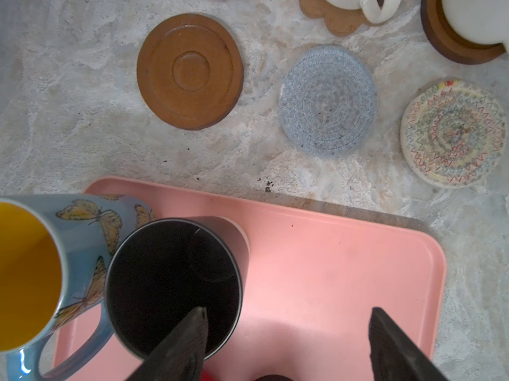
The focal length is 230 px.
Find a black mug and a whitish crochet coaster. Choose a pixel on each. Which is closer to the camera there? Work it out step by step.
Black mug: pixel (162, 270), depth: about 20.2 cm
Whitish crochet coaster: pixel (452, 132), depth: about 24.6 cm
Depths: 20.2 < 24.6
Answer: black mug
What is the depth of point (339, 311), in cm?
25.0
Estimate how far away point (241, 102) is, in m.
0.254
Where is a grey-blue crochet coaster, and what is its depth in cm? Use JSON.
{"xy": [327, 102], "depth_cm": 24.6}
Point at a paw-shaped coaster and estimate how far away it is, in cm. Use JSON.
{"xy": [340, 22], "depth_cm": 24.6}
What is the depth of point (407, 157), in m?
0.246
